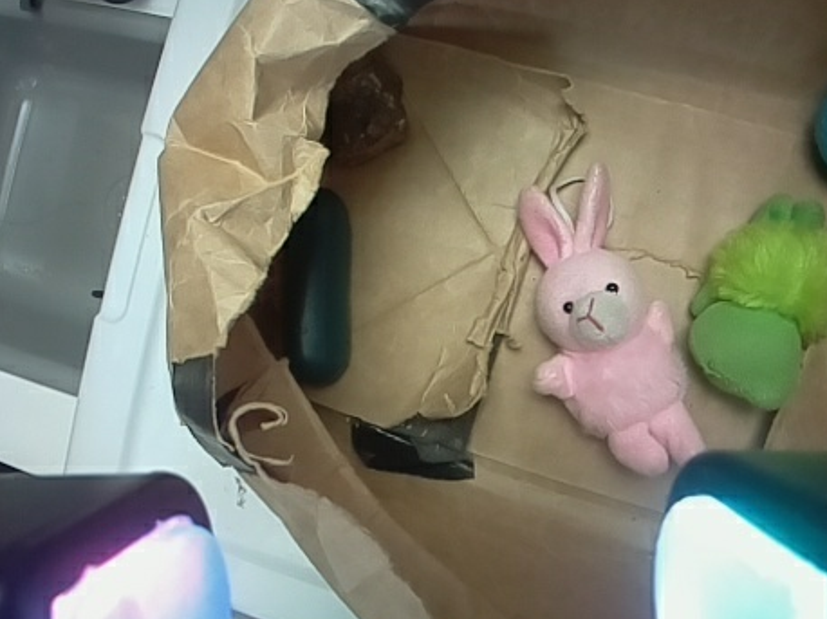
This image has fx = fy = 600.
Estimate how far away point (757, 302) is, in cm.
19.5
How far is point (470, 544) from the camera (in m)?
0.213
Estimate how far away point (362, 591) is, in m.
0.122
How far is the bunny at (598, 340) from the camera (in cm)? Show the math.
Real size ≈ 9.4 cm
Opposite edges: (564, 216), (634, 470)
Size in pixels = √((634 - 564)² + (470 - 216)²) = 263 px
Depth = focal length × real size / size in pixels = 600 × 9.4 / 263 = 21.4 cm
